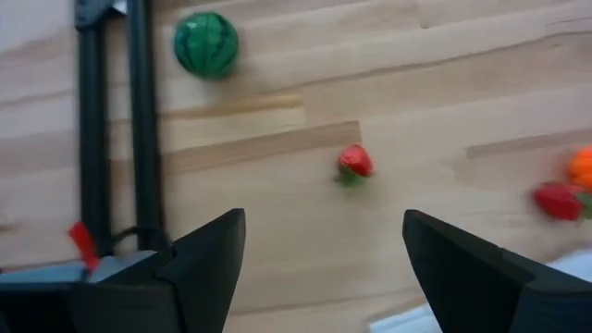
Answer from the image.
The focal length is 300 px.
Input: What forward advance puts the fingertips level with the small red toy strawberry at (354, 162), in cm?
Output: around 16 cm
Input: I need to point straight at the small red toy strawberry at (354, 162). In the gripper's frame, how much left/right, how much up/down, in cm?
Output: right 4 cm / down 3 cm
